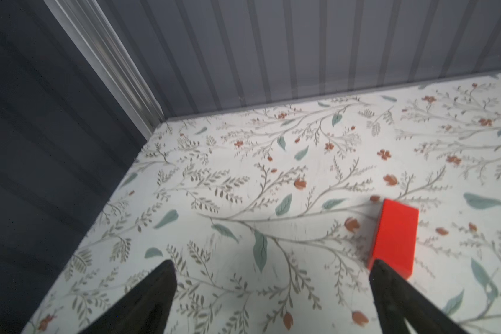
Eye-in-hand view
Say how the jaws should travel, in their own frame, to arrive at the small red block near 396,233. Right by 4.2 inches, then down by 1.7 inches, then forward by 2.4 inches.
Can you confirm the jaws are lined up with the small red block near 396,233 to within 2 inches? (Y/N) N.
